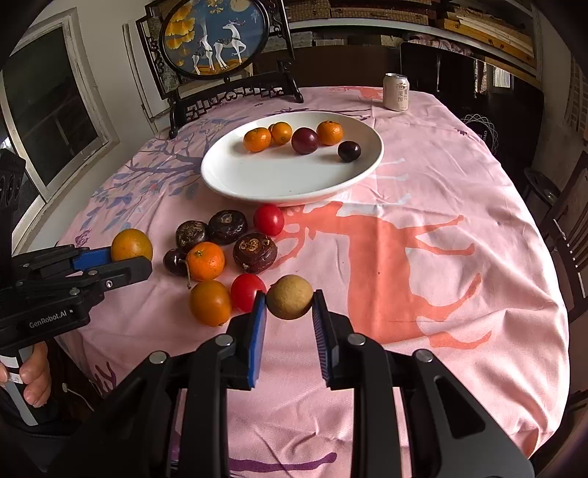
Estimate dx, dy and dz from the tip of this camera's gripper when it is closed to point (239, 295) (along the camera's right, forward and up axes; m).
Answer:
(-0.041, 0.041, -0.006)

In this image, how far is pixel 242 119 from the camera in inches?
18.98

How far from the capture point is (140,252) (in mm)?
141

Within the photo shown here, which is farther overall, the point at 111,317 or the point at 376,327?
the point at 111,317

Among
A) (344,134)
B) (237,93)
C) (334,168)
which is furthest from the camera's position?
(237,93)

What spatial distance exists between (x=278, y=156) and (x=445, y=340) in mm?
312

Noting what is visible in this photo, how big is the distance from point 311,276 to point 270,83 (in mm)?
606

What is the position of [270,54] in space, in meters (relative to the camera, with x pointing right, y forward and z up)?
(-0.120, 1.005, 1.098)

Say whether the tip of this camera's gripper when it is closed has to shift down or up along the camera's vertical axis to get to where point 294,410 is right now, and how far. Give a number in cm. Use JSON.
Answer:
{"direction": "down", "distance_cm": 7.5}

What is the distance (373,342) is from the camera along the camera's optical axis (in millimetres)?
72

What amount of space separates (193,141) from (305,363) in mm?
515

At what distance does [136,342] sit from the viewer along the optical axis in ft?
0.53

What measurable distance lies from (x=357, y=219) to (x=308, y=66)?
3.965ft

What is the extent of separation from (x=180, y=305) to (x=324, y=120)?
0.36 meters

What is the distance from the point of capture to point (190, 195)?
1.009ft

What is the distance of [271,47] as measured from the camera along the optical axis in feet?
3.20

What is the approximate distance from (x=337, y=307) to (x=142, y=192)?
388mm

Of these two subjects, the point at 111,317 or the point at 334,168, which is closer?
the point at 111,317

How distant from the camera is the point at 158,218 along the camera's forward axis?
0.28 metres

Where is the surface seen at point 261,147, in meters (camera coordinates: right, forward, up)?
(-0.046, 0.330, 0.144)

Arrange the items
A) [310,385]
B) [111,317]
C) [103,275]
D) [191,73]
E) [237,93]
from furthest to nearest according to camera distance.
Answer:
[237,93] > [191,73] > [111,317] > [310,385] > [103,275]

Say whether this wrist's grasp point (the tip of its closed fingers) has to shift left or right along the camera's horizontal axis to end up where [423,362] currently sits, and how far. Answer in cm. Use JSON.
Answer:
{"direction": "right", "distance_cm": 4.3}

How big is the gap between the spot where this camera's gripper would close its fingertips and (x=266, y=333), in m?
0.06

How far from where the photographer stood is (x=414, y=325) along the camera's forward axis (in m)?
0.15

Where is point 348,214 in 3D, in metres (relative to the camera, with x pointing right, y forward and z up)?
(0.062, 0.235, 0.027)

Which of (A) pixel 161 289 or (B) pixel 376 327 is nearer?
(B) pixel 376 327

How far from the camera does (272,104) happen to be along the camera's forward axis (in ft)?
1.78
